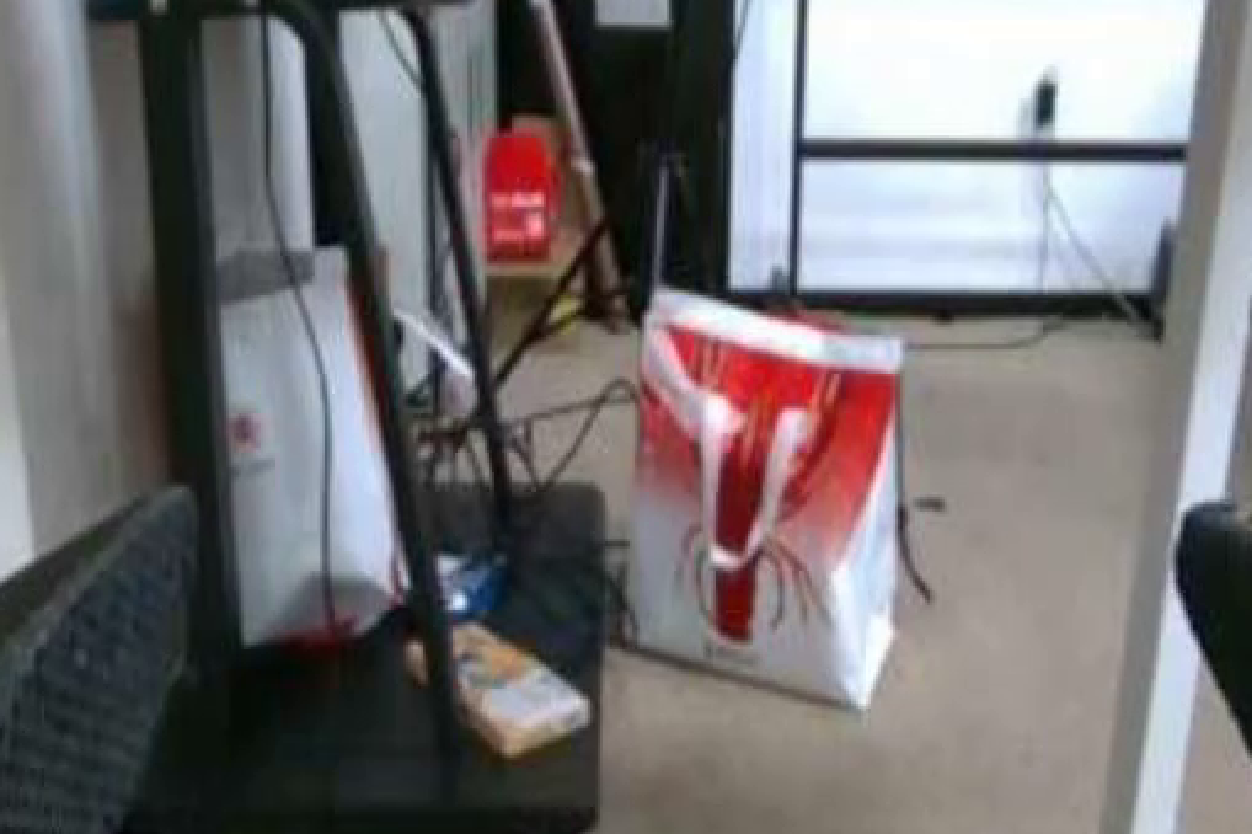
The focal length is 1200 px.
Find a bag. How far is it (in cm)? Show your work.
Pixel: (761, 579)
Opposite edges: (636, 491), (894, 507)
Size in pixels = sqrt((894 - 636)^2 + (507 - 491)^2) = 258 px
Real size ≈ 28.1 cm
Distance from the camera = focal length * real size / size in pixels = 1200 * 28.1 / 258 = 130.7 cm
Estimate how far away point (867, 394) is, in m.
1.233
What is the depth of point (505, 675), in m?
1.118
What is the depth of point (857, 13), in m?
2.792
